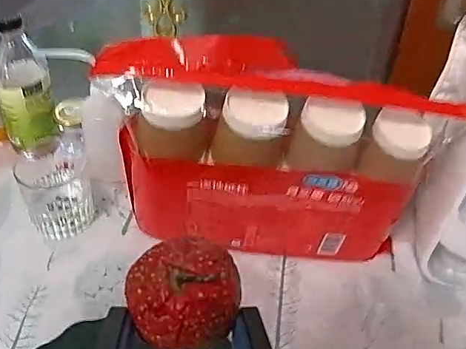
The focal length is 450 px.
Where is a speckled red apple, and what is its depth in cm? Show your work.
Location: (182, 301)
Edge pixels: (124, 294), (241, 294)
Apparent size = 241 − 124 = 117 px
Physical size ≈ 3.0 cm
Distance from the camera = focal length × physical size / apparent size = 450 × 3.0 / 117 = 11.5 cm
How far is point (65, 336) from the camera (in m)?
0.40
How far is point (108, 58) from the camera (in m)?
0.37
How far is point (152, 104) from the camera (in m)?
0.36
